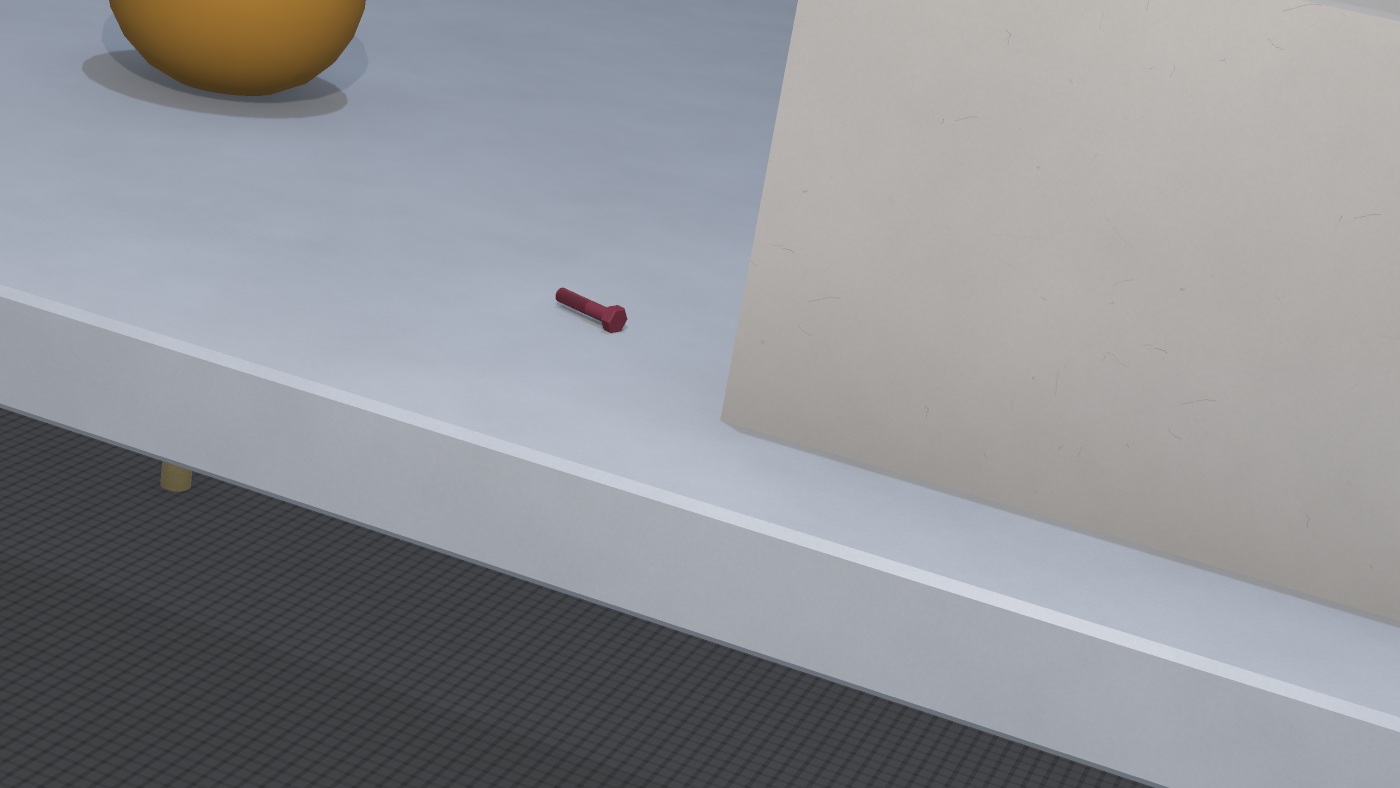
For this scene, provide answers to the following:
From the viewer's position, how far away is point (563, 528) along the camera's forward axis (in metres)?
0.47

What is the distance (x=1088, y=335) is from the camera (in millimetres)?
467

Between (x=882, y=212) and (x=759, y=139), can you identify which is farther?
(x=759, y=139)

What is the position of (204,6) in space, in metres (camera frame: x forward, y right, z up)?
(0.670, -0.151, 0.118)

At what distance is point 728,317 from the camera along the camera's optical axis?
578 mm

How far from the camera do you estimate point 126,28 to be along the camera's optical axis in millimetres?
691

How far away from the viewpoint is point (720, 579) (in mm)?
456

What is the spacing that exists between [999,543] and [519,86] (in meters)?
0.39

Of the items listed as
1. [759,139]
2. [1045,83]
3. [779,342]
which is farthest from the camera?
[759,139]

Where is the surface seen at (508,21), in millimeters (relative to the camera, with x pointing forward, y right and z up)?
(913, -80, 155)

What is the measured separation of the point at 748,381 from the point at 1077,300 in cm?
7.8

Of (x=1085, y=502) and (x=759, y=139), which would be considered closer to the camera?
(x=1085, y=502)

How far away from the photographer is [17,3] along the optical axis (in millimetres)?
787

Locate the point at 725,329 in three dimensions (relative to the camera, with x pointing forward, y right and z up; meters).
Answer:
(0.568, 0.007, 0.017)

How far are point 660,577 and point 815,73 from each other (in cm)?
11.3

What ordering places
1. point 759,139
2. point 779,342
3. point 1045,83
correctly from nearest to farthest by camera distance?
point 1045,83
point 779,342
point 759,139

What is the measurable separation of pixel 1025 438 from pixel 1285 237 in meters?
0.07

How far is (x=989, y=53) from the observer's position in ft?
1.50

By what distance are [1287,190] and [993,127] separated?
6.2 cm

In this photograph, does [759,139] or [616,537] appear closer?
[616,537]

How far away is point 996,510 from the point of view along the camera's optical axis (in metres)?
0.48

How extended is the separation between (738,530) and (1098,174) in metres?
0.10

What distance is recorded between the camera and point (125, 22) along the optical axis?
0.69m
